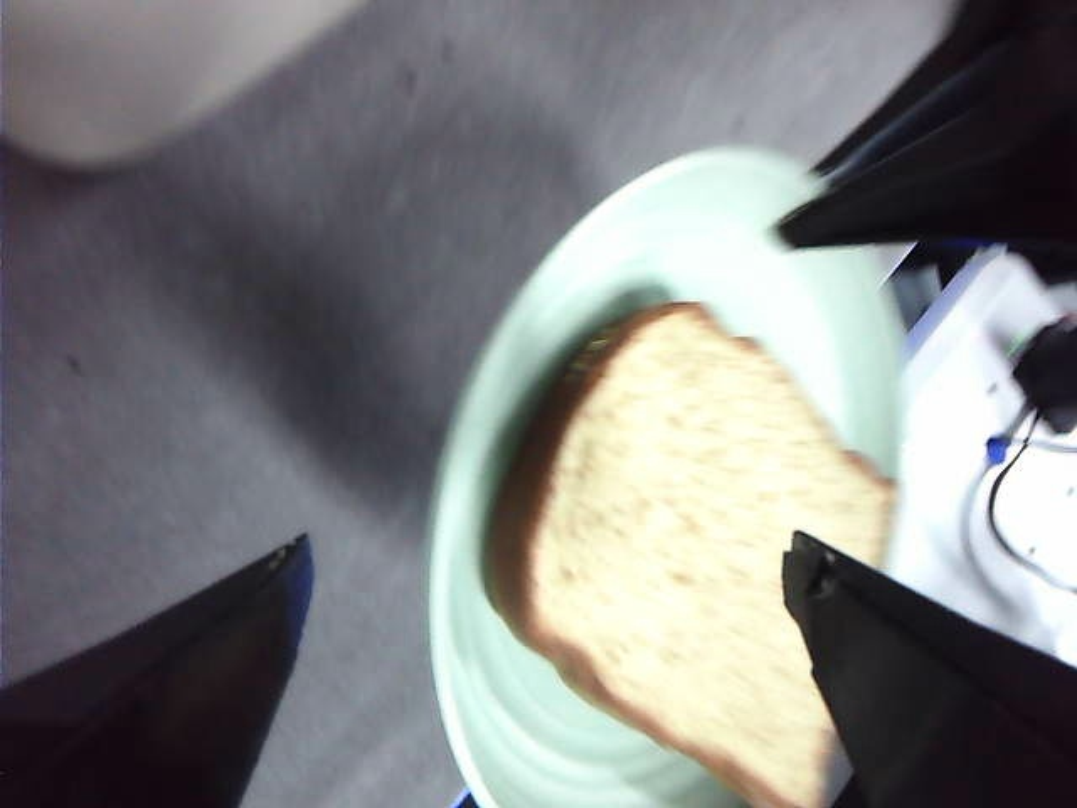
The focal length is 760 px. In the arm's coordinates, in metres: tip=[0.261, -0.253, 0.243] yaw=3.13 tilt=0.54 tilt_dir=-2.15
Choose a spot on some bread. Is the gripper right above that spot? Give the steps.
Bread: pixel (667, 472)
Going straight down, the gripper lands at: (473, 534)
Error right in the picture: about 0.058 m
Error up in the picture: about 0.016 m
Picture right, in the arm's axes = (cos(yaw), sin(yaw)) = (cos(3.13), sin(3.13)) = (-1.000, 0.012)
Picture up, in the arm's axes = (-sin(yaw), cos(yaw)) = (-0.012, -1.000)
Move = error right * picture right + error up * picture up = 0.058 * (-1.000, 0.012) + 0.016 * (-0.012, -1.000) = (-0.058, -0.015) m
Target = tip + move = (0.261, -0.253) + (-0.058, -0.015) = (0.203, -0.268) m
Length of the move = sqrt((-0.058)^2 + (-0.015)^2) = 0.060 m
Lined up (within 0.02 m)? 0.060 >= 0.02, so no
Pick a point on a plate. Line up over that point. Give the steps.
Plate: pixel (682, 234)
Going straight down, the gripper lands at: (473, 534)
Error right in the picture: about 0.062 m
Error up in the picture: about 0.085 m
Picture right, in the arm's axes = (cos(yaw), sin(yaw)) = (cos(3.13), sin(3.13)) = (-1.000, 0.012)
Picture up, in the arm's axes = (-sin(yaw), cos(yaw)) = (-0.012, -1.000)
Move = error right * picture right + error up * picture up = 0.062 * (-1.000, 0.012) + 0.085 * (-0.012, -1.000) = (-0.063, -0.084) m
Target = tip + move = (0.261, -0.253) + (-0.063, -0.084) = (0.198, -0.337) m
Length of the move = sqrt((-0.063)^2 + (-0.084)^2) = 0.105 m
Already lined up (within 0.02 m)? 0.105 >= 0.02, so no
